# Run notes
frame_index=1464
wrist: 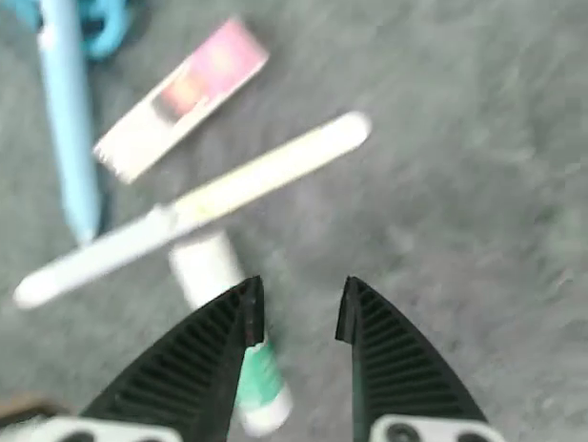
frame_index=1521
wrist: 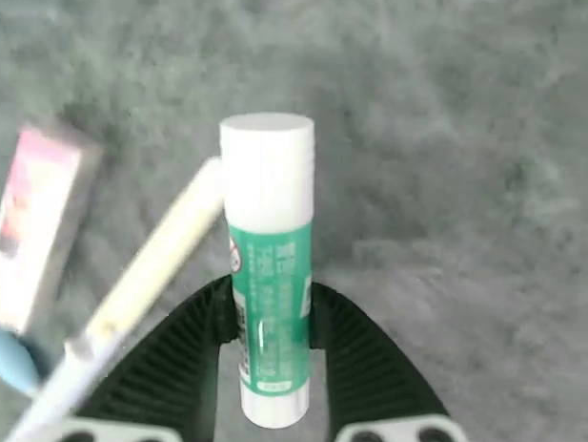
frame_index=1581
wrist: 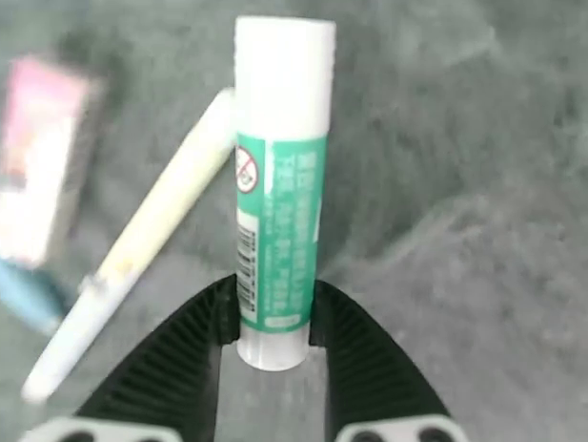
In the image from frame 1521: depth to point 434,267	138mm.
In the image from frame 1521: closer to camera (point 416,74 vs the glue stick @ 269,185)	The glue stick @ 269,185.
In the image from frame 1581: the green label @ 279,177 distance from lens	95mm.
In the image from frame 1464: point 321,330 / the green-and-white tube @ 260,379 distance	33mm.
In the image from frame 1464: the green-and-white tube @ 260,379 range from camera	163mm.
